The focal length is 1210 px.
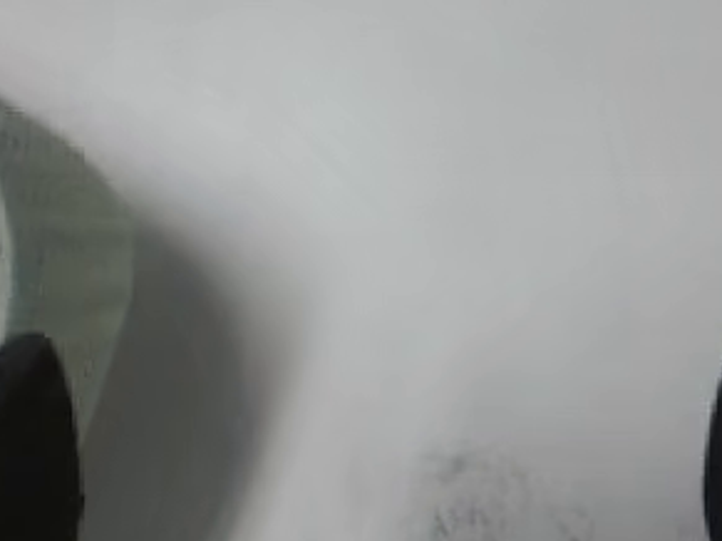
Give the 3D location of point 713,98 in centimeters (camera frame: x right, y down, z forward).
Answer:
(8.9, -4.3, 30.2)

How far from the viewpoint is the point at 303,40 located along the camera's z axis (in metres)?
0.313

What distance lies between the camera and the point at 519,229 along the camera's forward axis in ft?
0.998

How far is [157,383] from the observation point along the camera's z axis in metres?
0.310

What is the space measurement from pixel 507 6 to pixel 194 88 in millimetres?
84

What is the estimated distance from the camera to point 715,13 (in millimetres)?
303

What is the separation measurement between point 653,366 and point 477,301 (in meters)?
0.046

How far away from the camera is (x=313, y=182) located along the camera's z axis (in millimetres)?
310

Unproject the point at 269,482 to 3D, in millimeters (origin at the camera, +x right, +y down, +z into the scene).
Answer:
(-22, 52, 306)

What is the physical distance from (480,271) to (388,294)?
2.4 centimetres

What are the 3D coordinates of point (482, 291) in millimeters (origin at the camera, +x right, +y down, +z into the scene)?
(30, 5, 304)

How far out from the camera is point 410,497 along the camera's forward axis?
0.991 ft

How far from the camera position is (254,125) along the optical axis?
0.313 metres

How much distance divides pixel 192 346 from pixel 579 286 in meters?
0.098

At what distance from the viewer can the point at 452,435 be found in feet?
0.991

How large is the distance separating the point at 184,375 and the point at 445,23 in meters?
0.111

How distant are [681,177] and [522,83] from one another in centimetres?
4.6

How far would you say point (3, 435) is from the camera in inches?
4.05
